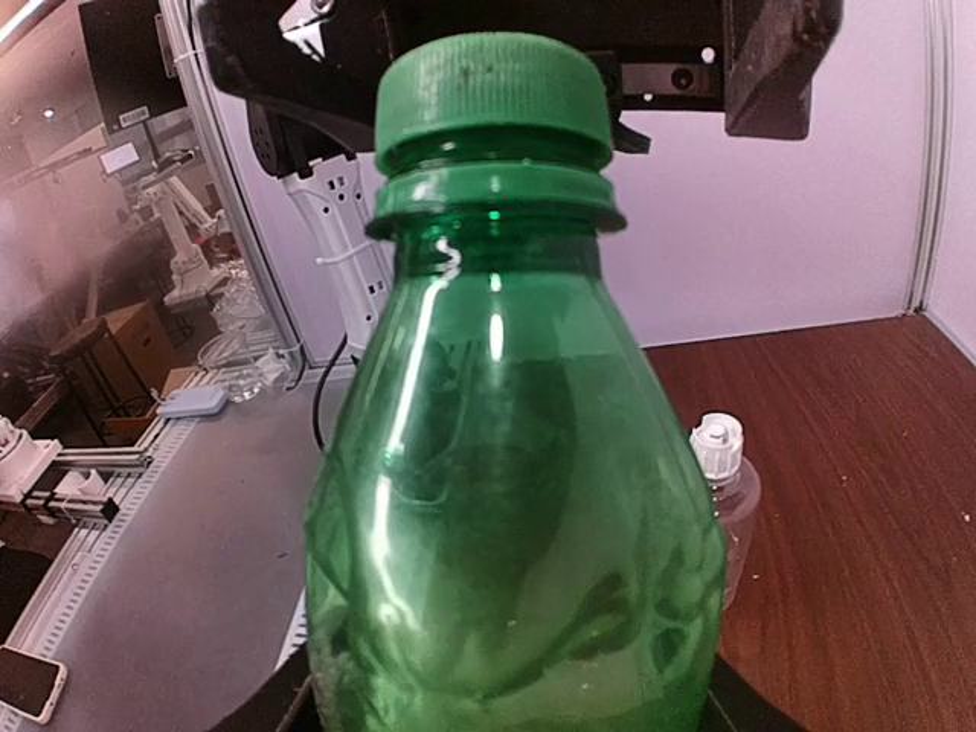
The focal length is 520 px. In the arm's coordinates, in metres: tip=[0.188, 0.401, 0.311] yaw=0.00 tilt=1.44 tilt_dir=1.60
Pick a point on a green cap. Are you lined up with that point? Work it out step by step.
Green cap: at (479, 80)
Going straight down, the gripper lands at: (503, 639)
Error right in the image ≈ 0.014 m (as if seen from straight overhead; perspective puts the point's pixel left of the landing spot)
Error up in the image ≈ 0.018 m
Image right, in the arm's axes = (cos(yaw), sin(yaw)) = (cos(0.00), sin(0.00)) = (1.000, 0.000)
Image up, in the arm's axes = (-sin(yaw), cos(yaw)) = (0.000, 1.000)
Move = error right * image right + error up * image up = 0.014 * (1.000, 0.000) + 0.018 * (0.000, 1.000) = (0.014, 0.018) m
Goal = tip + move = (0.188, 0.401) + (0.014, 0.018) = (0.202, 0.419) m
Distance to move = sqrt(0.014^2 + 0.018^2) = 0.023 m
Lined up (within 0.02 m)? 0.023 >= 0.02, so no
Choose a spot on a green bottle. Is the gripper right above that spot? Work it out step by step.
Green bottle: at (516, 545)
Going straight down, the gripper lands at: (503, 639)
Error right in the image ≈ 0.010 m
Error up in the image ≈ -0.015 m (as if seen from straight overhead; perspective puts the point's pixel above the landing spot)
Image right, in the arm's axes = (cos(yaw), sin(yaw)) = (cos(0.00), sin(0.00)) = (1.000, 0.000)
Image up, in the arm's axes = (-sin(yaw), cos(yaw)) = (0.000, 1.000)
Move = error right * image right + error up * image up = 0.010 * (1.000, 0.000) + (-0.015) * (0.000, 1.000) = (0.010, -0.015) m
Goal = tip + move = (0.188, 0.401) + (0.010, -0.015) = (0.198, 0.386) m
Distance to move = sqrt(0.010^2 + (-0.015)^2) = 0.018 m
Lined up (within 0.02 m)? 0.018 < 0.02, so yes
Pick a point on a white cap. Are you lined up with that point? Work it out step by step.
White cap: at (717, 438)
Going straight down, the gripper lands at: (503, 639)
Error right in the image ≈ 0.107 m
Error up in the image ≈ 0.164 m
Image right, in the arm's axes = (cos(yaw), sin(yaw)) = (cos(0.00), sin(0.00)) = (1.000, 0.000)
Image up, in the arm's axes = (-sin(yaw), cos(yaw)) = (0.000, 1.000)
Move = error right * image right + error up * image up = 0.107 * (1.000, 0.000) + 0.164 * (0.000, 1.000) = (0.107, 0.164) m
Goal = tip + move = (0.188, 0.401) + (0.107, 0.164) = (0.295, 0.565) m
Distance to move = sqrt(0.107^2 + 0.164^2) = 0.196 m
Lined up (within 0.02 m)? 0.196 >= 0.02, so no
